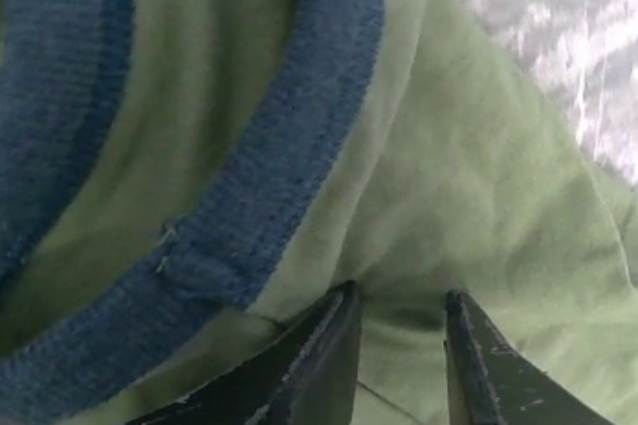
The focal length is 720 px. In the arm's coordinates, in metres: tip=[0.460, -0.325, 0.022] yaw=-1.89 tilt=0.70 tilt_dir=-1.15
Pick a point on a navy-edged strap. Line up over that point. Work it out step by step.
Navy-edged strap: pixel (215, 261)
Spot straight below the gripper: (383, 290)
Offset right in the image: about -0.039 m
Offset up in the image: about 0.028 m
Image right, in the arm's axes = (cos(yaw), sin(yaw)) = (cos(-1.89), sin(-1.89)) = (-0.314, -0.949)
Image up, in the arm's axes = (-sin(yaw), cos(yaw)) = (0.949, -0.314)
Move = offset right * image right + offset up * image up = -0.039 * (-0.314, -0.949) + 0.028 * (0.949, -0.314) = (0.039, 0.028) m
New position = tip + move = (0.460, -0.325) + (0.039, 0.028) = (0.499, -0.297) m
Length of the move = sqrt(0.039^2 + 0.028^2) = 0.048 m
Lined up before moving (within 0.02 m)? 0.048 >= 0.02, so no
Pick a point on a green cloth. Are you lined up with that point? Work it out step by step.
Green cloth: pixel (462, 185)
Spot straight below the gripper: (383, 290)
Offset right in the image: about 0.018 m
Offset up in the image: about 0.021 m
Image right, in the arm's axes = (cos(yaw), sin(yaw)) = (cos(-1.89), sin(-1.89)) = (-0.314, -0.949)
Image up, in the arm's axes = (-sin(yaw), cos(yaw)) = (0.949, -0.314)
Move = offset right * image right + offset up * image up = 0.018 * (-0.314, -0.949) + 0.021 * (0.949, -0.314) = (0.014, -0.024) m
New position = tip + move = (0.460, -0.325) + (0.014, -0.024) = (0.474, -0.349) m
Length of the move = sqrt(0.014^2 + (-0.024)^2) = 0.028 m
Lined up (within 0.02 m)? 0.028 >= 0.02, so no
